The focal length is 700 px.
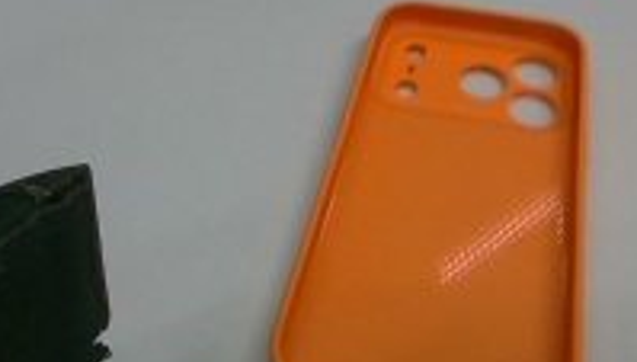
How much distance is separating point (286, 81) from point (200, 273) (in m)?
0.08

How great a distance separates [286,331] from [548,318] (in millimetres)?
69

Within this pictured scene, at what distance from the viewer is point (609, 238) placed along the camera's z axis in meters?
0.20

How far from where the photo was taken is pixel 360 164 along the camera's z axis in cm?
21.6

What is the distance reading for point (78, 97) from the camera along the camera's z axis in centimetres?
24.3

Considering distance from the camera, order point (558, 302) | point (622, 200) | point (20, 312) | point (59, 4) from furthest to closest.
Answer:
1. point (59, 4)
2. point (622, 200)
3. point (558, 302)
4. point (20, 312)

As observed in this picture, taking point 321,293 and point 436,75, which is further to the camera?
point 436,75

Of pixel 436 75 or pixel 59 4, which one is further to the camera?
pixel 59 4

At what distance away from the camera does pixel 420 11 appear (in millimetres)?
254

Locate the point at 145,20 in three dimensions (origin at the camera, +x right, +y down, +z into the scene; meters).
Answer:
(-0.065, -0.061, 0.270)

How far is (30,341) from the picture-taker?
0.250 ft

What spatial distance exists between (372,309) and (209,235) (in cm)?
5.3

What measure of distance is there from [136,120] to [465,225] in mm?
113

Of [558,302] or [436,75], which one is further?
[436,75]

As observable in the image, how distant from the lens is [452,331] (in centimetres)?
17.9

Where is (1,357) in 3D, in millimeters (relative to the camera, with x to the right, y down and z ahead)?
(-31, 17, 72)

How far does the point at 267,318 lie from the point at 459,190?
0.227 ft

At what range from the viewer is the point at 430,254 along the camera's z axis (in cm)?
19.4

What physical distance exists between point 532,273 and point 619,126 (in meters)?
0.07

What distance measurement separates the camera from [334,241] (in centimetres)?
19.8

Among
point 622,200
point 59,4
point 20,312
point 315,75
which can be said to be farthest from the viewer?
point 59,4

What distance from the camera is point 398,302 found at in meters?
0.18

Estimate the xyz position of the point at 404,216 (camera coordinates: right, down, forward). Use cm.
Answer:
(2.6, 1.0, 20.2)
